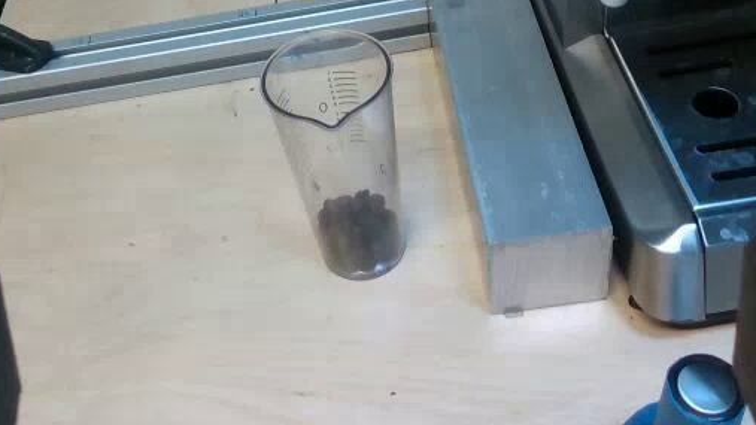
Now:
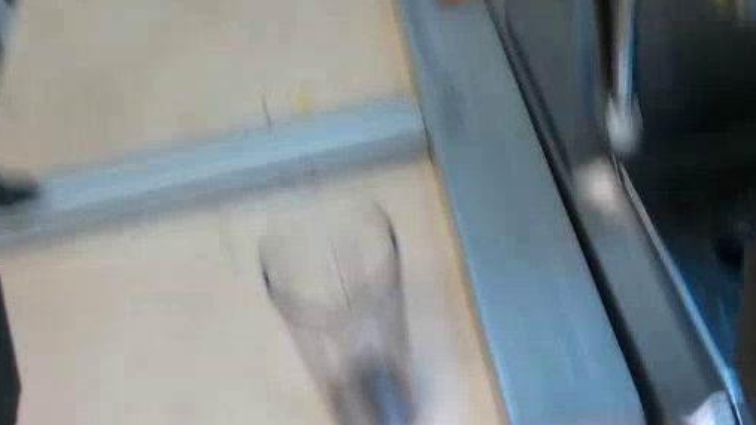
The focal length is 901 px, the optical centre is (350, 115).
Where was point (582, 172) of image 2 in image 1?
[574, 41]
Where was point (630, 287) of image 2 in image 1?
[611, 137]
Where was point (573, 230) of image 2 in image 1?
[561, 91]
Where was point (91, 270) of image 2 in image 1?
[102, 129]
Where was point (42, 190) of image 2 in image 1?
[58, 53]
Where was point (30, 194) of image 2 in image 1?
[46, 58]
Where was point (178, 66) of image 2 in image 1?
out of view
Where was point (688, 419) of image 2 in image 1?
[656, 246]
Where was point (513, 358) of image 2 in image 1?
[496, 194]
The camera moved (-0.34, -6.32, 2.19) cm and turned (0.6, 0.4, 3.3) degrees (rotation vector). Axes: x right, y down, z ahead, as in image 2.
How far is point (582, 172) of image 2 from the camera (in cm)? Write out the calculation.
Match in image 1: (574, 41)
Lens distortion: small
With the camera's turn undone = (574, 41) rotated by (-0.6, -0.4, -3.3) degrees = (563, 38)
Parallax in y = 38 - 172 = -134 px
Pixels from centre = 38 - 115 = -77 px
Depth = (focal length * move down - pixels from centre * move ahead) / parallax = (901 * (-6.32) - (-77) * 2.19) / (-134) = (-5694.32 - (-168.63)) / (-134) = -5525.69 / (-134) = 41.2 cm
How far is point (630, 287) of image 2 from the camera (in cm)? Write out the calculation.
Match in image 1: (611, 137)
Lens distortion: small
With the camera's turn undone = (611, 137) rotated by (-0.6, -0.4, -3.3) degrees = (605, 132)
Parallax in y = 132 - 287 = -155 px
Pixels from centre = 132 - 115 = 17 px
Depth = (focal length * move down - pixels from centre * move ahead) / parallax = (901 * (-6.32) - 17 * 2.19) / (-155) = (-5694.32 - 37.23) / (-155) = -5731.55 / (-155) = 37.0 cm
